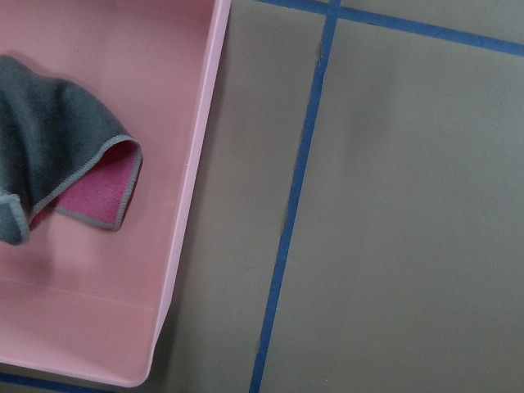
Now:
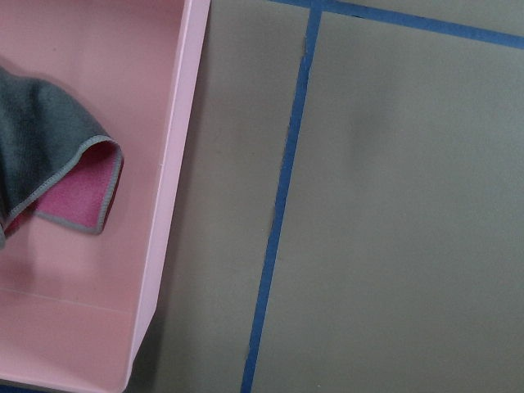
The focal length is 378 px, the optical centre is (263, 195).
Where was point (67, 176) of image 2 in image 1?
[88, 173]
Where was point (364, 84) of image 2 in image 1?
[376, 89]
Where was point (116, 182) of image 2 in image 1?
[135, 180]
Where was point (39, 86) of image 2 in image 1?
[64, 86]
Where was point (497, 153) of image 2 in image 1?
[503, 158]
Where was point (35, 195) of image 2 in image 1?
[57, 191]
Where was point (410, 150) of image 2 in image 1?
[419, 153]
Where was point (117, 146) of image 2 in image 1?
[137, 146]
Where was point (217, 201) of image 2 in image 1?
[232, 199]
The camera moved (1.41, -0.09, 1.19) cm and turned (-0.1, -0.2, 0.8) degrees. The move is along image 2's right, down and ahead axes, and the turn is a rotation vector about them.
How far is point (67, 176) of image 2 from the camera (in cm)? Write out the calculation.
In image 1: (88, 173)
Lens distortion: small
With the camera's turn undone = (88, 173) rotated by (0.1, 0.2, -0.8) degrees = (89, 175)
Shift in x = 89 − 67 = 22 px
Pixels from centre = 89 − 263 = -174 px
Depth = (focal length × move right − pixels from centre × move ahead) ÷ shift = (378 × 1.41 − (-174) × 1.19) ÷ 22 = (532.98 − (-207.06)) ÷ 22 = 740.04 ÷ 22 = 33.6 cm
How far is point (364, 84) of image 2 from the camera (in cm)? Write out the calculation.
In image 1: (376, 89)
Lens distortion: small
With the camera's turn undone = (376, 89) rotated by (0.1, 0.2, -0.8) degrees = (376, 87)
Shift in x = 376 − 364 = 12 px
Pixels from centre = 376 − 263 = 113 px
Depth = (focal length × move right − pixels from centre × move ahead) ÷ shift = (378 × 1.41 − 113 × 1.19) ÷ 12 = (532.98 − 134.47) ÷ 12 = 398.51 ÷ 12 = 33.2 cm
